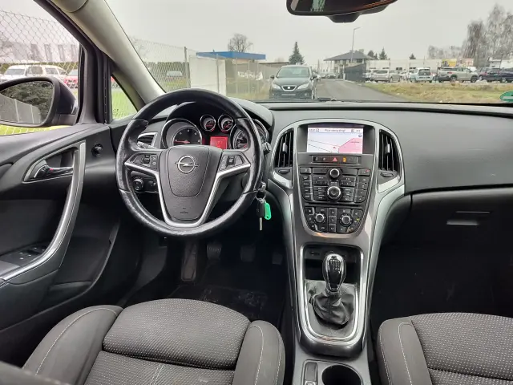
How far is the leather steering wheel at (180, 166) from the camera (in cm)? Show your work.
Edge pixels: (116, 160), (263, 160)
Real size ≈ 37.9 cm
Size in the image = 263 − 116 = 147 px
Focal length ≈ 340 px
Distance = focal length × real size / size in the image = 340 × 37.9 / 147 = 87.7 cm
